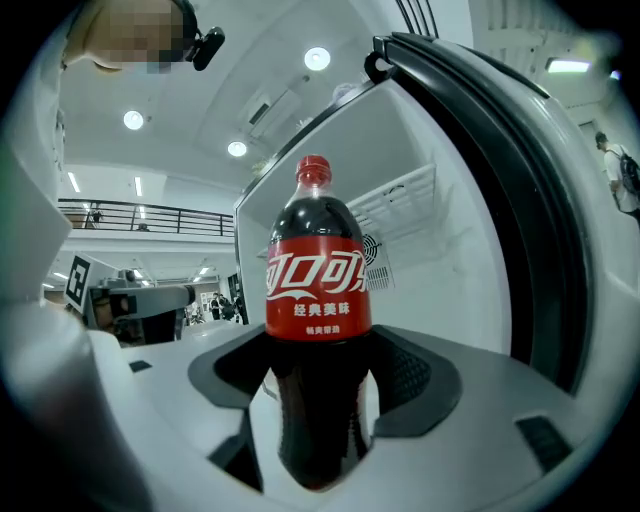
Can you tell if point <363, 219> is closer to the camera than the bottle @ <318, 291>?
No.
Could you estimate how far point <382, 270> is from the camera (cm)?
Approx. 31.8 cm.
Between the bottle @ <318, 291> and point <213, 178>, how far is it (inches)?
Approx. 231.3 in.
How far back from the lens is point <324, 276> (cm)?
Approx. 8.0 cm.
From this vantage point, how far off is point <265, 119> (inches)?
Approx. 114.5 in.
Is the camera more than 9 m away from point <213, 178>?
No.
